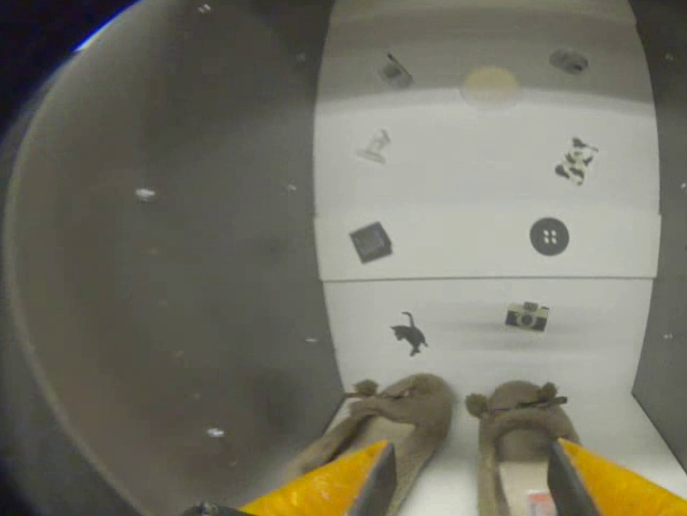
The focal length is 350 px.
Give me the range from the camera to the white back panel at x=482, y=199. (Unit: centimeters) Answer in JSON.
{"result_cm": 30.0}
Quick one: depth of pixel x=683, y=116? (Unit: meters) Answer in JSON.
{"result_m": 0.167}
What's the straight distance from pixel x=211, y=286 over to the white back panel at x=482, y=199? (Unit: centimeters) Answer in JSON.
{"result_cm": 24.2}
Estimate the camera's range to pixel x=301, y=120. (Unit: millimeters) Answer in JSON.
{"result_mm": 314}
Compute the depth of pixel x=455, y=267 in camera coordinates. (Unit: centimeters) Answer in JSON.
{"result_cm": 31.7}
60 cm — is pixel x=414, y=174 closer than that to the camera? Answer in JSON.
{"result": true}
